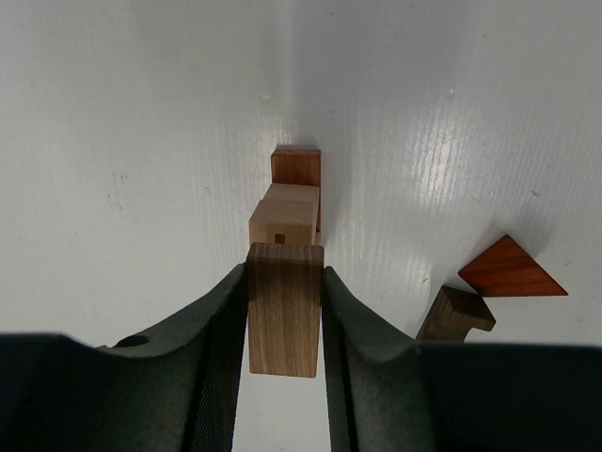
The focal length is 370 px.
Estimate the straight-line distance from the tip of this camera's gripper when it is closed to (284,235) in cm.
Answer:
2.7

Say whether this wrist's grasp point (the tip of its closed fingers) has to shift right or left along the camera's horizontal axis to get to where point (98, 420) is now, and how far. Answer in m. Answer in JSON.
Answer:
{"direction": "left", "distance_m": 0.019}

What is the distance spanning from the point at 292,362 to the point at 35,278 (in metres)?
0.249

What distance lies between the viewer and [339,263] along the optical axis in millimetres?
260

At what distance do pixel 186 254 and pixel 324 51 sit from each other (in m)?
0.166

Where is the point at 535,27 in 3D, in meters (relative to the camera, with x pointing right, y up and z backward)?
(0.123, 0.105, -0.190)

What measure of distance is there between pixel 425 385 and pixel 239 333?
0.094 metres

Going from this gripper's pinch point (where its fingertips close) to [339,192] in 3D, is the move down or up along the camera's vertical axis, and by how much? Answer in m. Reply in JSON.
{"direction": "up", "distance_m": 0.041}

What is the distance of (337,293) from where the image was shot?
11.1cm

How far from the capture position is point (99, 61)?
0.218 meters

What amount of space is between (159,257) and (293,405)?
6.88 inches

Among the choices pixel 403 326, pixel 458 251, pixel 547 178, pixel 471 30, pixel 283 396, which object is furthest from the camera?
pixel 283 396

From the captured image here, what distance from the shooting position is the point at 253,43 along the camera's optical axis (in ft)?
0.676

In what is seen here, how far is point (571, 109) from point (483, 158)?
0.052 m

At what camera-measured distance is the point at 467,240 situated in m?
0.243

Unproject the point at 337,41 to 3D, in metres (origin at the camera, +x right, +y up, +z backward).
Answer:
(0.021, 0.103, -0.202)

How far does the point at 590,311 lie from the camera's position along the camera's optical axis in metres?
0.257

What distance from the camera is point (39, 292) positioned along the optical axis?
0.979ft

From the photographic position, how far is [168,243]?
0.874ft

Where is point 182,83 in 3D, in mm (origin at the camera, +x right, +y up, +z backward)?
(-70, 87, -219)

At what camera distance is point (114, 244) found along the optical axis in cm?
27.1

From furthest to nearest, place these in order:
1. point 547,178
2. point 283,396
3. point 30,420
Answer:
point 283,396
point 547,178
point 30,420

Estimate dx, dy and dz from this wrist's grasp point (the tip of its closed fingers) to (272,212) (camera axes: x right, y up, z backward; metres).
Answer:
(-0.008, 0.026, -0.033)

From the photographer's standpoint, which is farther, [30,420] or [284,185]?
[284,185]

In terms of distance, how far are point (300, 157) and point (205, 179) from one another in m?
0.068

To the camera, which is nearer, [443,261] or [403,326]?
[443,261]

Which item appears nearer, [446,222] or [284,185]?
[284,185]
